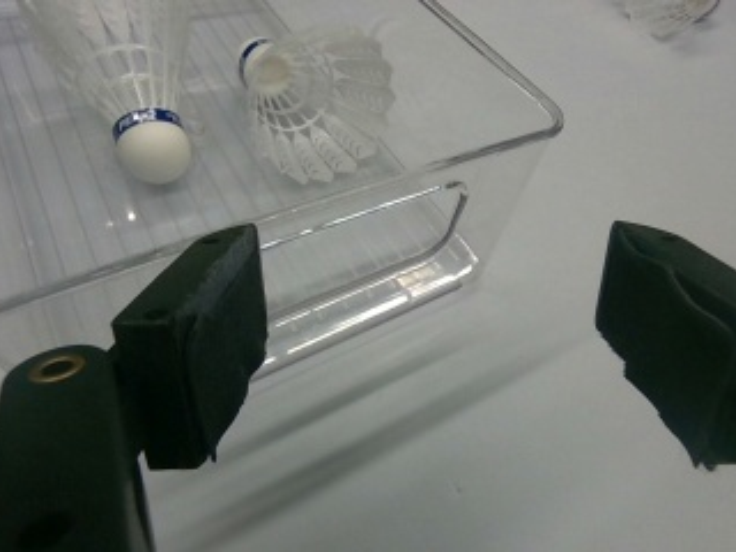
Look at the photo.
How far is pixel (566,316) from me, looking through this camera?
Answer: That's 20 cm.
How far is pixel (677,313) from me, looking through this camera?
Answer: That's 8 cm.
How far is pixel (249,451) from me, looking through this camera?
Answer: That's 15 cm.
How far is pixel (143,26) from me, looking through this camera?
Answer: That's 20 cm.
